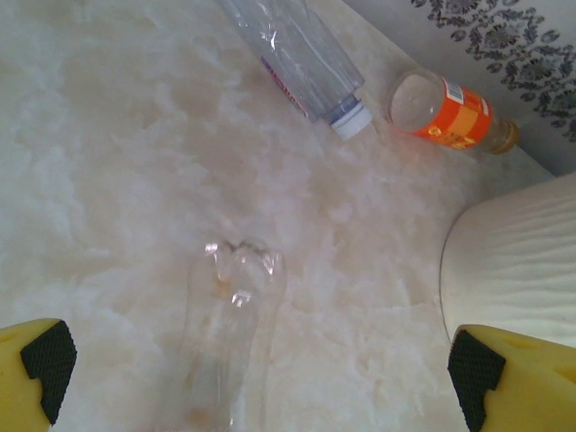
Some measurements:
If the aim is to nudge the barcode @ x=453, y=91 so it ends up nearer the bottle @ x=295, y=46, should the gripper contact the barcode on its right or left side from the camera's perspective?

right

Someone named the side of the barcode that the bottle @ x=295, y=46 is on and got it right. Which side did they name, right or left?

left

